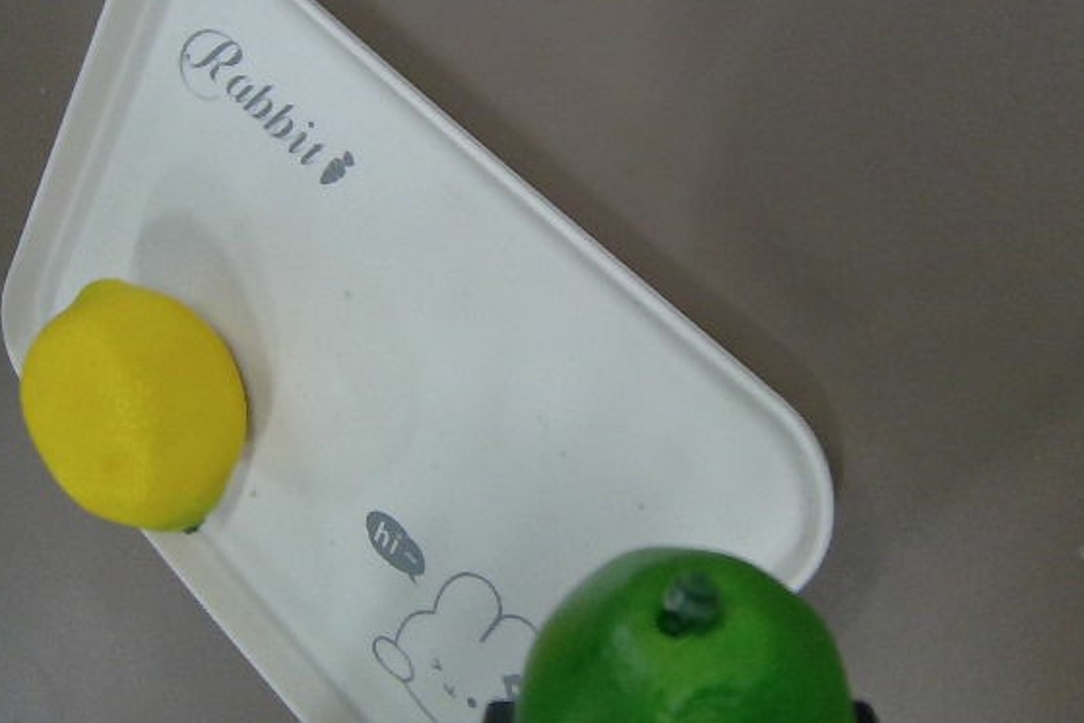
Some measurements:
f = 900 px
In the real world, how wide is the yellow lemon located at (134, 404)? Roughly is fine. Answer in a sentence.

A grasp on the yellow lemon located at (134, 404) requires a jaw opening of about 76 mm.

Camera-to-green lemon located at (677, 634) range? Roughly is fine. Answer in a sentence.

Looking through the camera, the green lemon located at (677, 634) is about 123 mm away.

